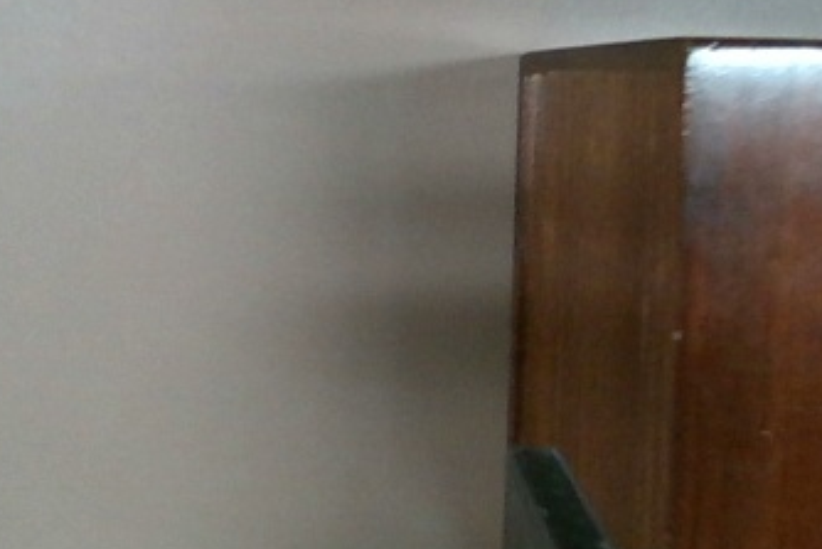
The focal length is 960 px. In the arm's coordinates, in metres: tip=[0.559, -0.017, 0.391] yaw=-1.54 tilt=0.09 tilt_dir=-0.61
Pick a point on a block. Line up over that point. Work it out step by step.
Block: at (788, 249)
Where the gripper would land: (235, 230)
Error right in the picture ≈ 0.212 m
Error up in the picture ≈ 0.011 m
Picture right, in the arm's axes = (cos(yaw), sin(yaw)) = (cos(-1.54), sin(-1.54)) = (0.031, -1.000)
Picture up, in the arm's axes = (-sin(yaw), cos(yaw)) = (1.000, 0.031)
Move = error right × picture right + error up × picture up = 0.212 × (0.031, -1.000) + 0.011 × (1.000, 0.031) = (0.018, -0.212) m
New position = tip + move = (0.559, -0.017) + (0.018, -0.212) = (0.577, -0.229) m
Distance to move = √(0.018² + (-0.212)²) = 0.213 m
Lined up already (within 0.02 m)? 0.213 ≥ 0.02, so no
